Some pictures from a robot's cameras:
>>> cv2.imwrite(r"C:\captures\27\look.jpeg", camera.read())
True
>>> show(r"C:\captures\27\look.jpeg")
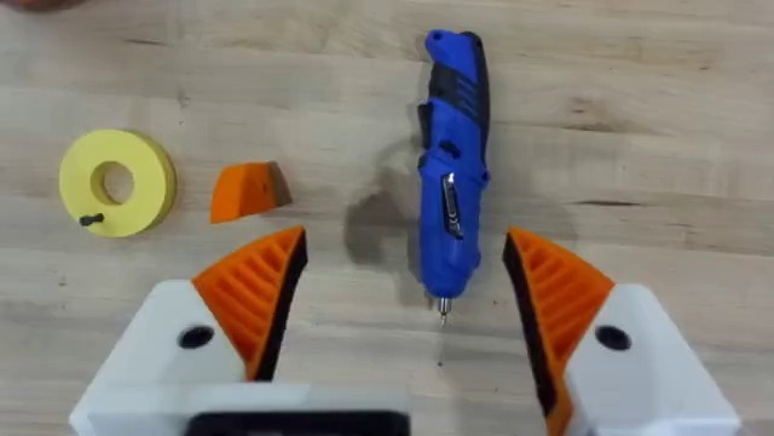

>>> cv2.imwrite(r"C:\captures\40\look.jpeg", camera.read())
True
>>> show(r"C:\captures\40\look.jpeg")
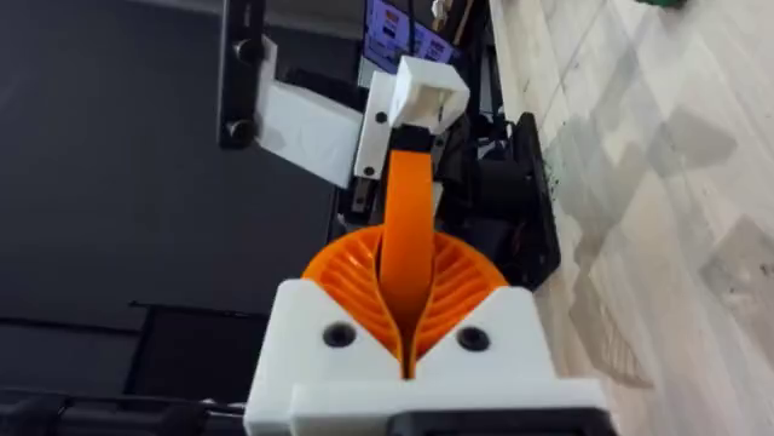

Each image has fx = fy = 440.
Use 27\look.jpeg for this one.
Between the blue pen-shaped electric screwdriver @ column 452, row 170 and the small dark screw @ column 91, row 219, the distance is 0.29 meters.
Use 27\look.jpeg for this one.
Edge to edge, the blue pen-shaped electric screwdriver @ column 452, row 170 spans 0.05 meters.
